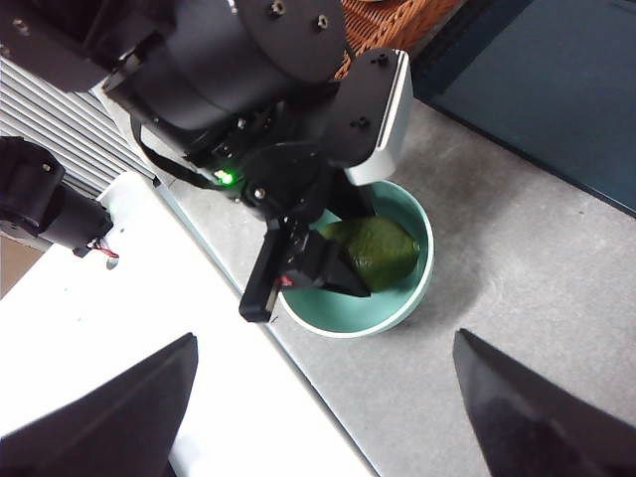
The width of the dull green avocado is 2 inches.
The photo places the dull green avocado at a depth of 12 inches.
